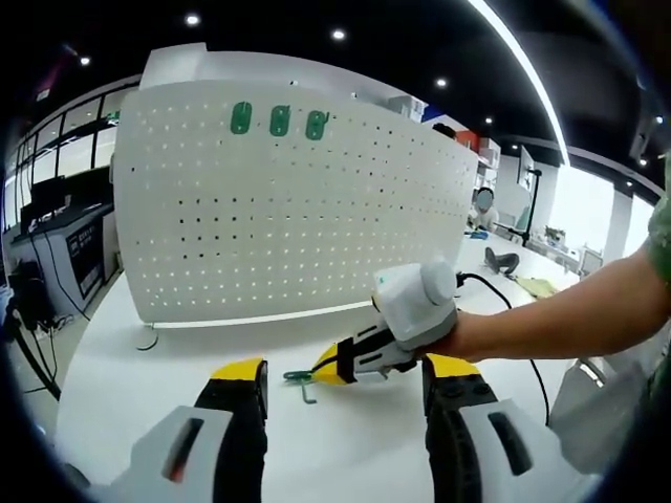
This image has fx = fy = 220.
| which nearer the surface at 434,328 vs the surface at 228,173 | the surface at 434,328 |
| the surface at 316,213 / the surface at 361,163 distance | 10.5 cm |
| the surface at 389,239 z distance from camera | 40.9 cm |
| distance camera to the surface at 361,163 | 32.4 cm |
| the surface at 331,201 depth value | 32.9 cm |
